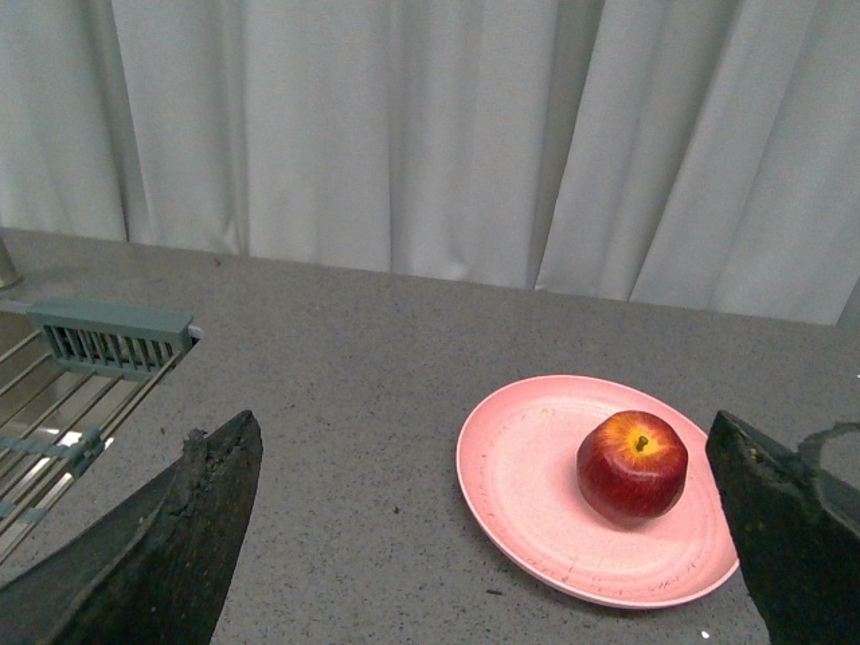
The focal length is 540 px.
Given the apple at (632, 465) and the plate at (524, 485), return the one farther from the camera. plate
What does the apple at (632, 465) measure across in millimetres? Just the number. 84
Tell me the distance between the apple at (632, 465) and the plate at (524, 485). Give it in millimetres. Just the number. 96
